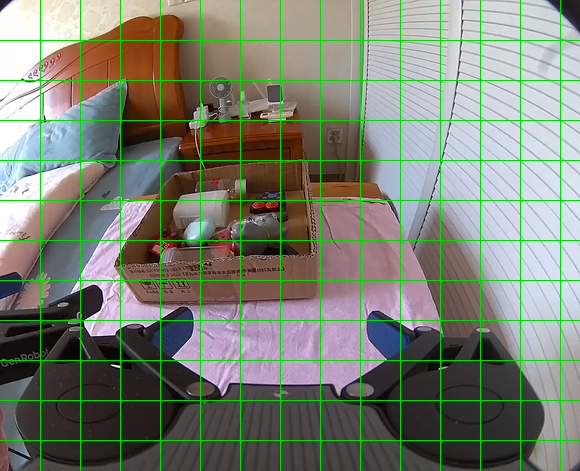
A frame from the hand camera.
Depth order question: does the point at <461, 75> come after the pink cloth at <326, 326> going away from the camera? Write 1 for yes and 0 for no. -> 1
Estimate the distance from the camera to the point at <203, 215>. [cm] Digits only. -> 40.2
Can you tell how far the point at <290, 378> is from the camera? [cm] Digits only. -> 26.3
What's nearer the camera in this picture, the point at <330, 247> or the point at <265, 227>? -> point at <265, 227>
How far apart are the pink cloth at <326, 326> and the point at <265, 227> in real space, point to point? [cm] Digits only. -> 14.2
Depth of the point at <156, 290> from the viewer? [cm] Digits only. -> 32.0
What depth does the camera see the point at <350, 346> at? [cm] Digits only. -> 28.6
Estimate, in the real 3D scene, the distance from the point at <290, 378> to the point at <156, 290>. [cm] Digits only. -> 19.9
